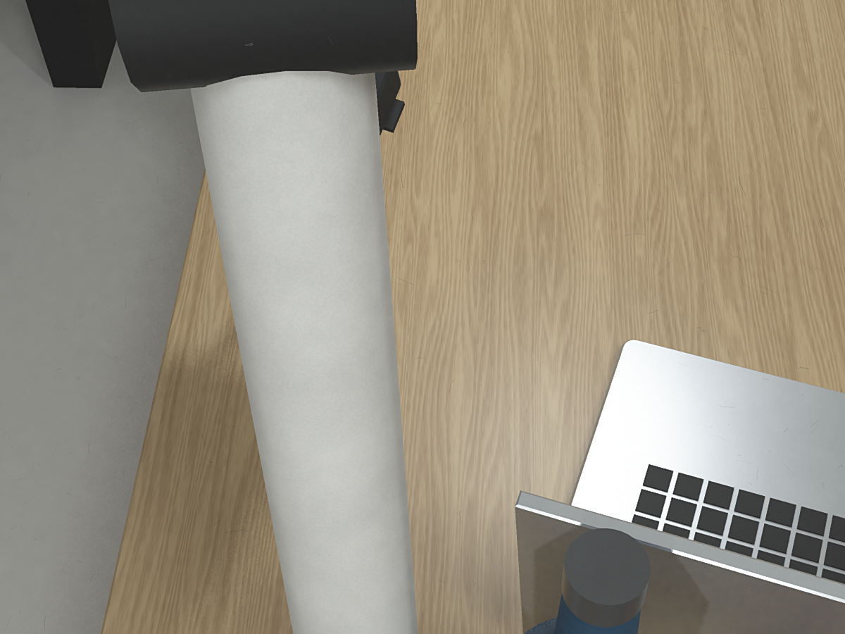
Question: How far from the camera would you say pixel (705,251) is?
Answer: 94.8 cm

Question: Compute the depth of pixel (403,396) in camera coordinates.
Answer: 87.5 cm

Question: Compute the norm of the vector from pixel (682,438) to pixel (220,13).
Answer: 59.8 cm

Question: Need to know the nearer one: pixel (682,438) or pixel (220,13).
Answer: Pixel (220,13)

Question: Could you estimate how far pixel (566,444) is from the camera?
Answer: 84.7 cm

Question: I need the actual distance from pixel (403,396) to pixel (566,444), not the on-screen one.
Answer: 11.3 cm

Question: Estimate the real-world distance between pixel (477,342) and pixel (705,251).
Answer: 18.5 cm

